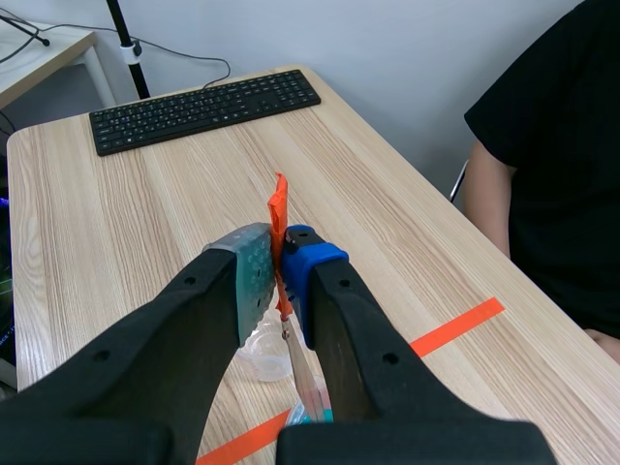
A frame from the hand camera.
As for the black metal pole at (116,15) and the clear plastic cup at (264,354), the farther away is the black metal pole.
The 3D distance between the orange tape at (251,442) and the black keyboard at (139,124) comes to 22.5 in.
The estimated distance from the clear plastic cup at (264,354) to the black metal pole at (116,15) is 26.9 in.
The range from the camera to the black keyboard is 26.9 in.
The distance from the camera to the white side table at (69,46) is 35.1 in.
